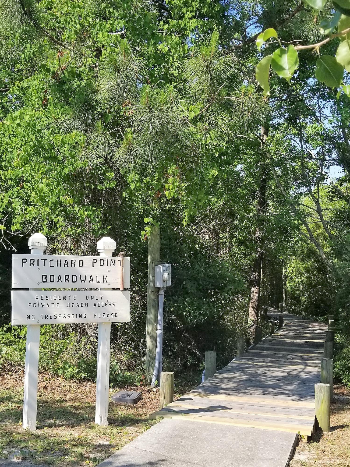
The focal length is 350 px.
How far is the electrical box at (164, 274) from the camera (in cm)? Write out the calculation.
Edges: (163, 263), (162, 287)
Actual size: about 32.1 cm
Size in pixels = sqrt((163 - 162)^2 + (287 - 263)^2) = 24 px
Distance from the camera = focal length * actual size / size in pixels = 350 * 32.1 / 24 = 468.1 cm
